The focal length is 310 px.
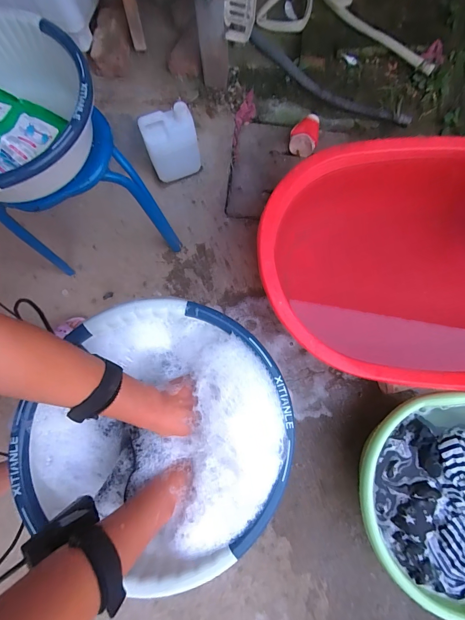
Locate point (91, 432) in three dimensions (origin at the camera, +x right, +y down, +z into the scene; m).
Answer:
(-0.196, 0.170, 0.432)

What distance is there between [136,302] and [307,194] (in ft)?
2.058

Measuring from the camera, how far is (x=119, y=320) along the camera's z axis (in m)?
0.432

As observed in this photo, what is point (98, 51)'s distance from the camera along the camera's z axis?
1.079 meters

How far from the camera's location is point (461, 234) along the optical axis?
36.40 inches

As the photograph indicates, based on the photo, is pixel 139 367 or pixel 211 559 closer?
pixel 211 559

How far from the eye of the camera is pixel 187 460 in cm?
41.1

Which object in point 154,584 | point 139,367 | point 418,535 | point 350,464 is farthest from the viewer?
point 350,464

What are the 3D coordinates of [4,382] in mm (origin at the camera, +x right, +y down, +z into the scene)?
(-180, 57, 246)

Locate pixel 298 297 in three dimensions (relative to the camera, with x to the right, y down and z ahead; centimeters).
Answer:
(22.0, -4.2, 103.9)

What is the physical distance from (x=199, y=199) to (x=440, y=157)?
0.716 meters

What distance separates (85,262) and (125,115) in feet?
1.820

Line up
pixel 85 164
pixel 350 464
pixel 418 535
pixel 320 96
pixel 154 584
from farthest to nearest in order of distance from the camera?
pixel 320 96
pixel 350 464
pixel 418 535
pixel 85 164
pixel 154 584

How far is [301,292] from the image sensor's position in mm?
1032

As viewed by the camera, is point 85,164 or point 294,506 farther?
point 294,506

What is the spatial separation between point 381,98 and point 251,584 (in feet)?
5.224

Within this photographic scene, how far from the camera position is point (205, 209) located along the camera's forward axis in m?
1.068

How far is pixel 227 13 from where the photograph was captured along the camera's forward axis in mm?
912

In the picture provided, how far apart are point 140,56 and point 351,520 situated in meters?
1.698

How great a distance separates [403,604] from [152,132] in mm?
1471

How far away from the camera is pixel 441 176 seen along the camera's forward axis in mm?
869

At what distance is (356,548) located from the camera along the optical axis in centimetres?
86.5

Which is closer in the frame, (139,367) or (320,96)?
(139,367)
